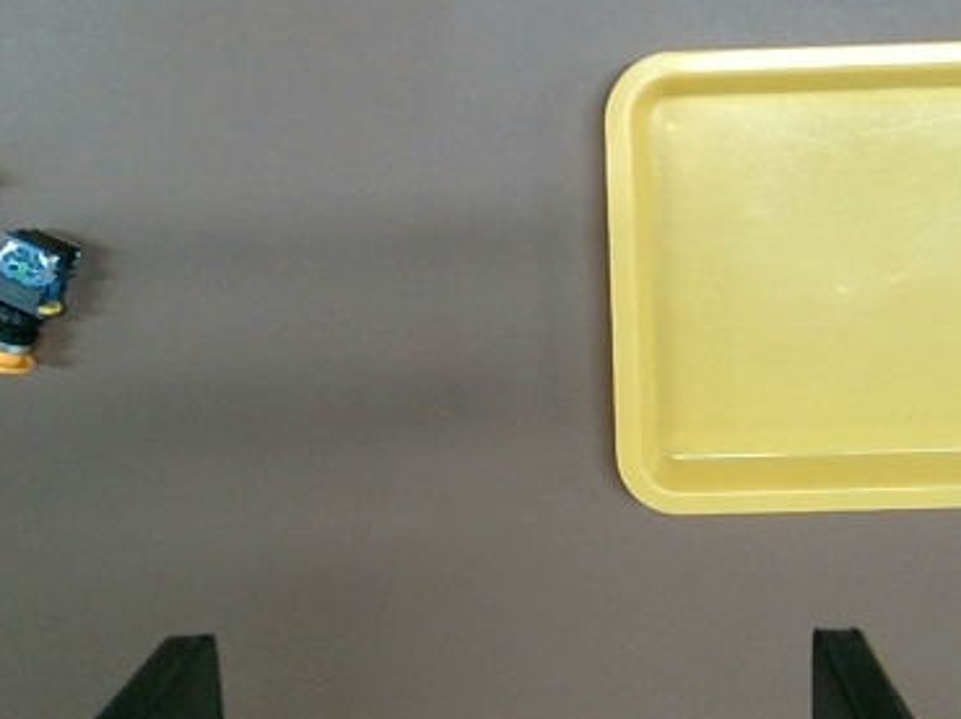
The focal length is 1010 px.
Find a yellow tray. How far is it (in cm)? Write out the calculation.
Pixel: (910, 268)
Opposite edges: (912, 46), (926, 505)
Size in the image = √((926 − 912)² + (505 − 46)²) = 459 px
Physical size ≈ 26.0 cm
Depth = focal length × physical size / size in the image = 1010 × 26.0 / 459 = 57.2 cm
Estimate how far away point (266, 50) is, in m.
0.571
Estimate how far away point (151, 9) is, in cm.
56.9
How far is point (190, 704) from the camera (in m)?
0.138
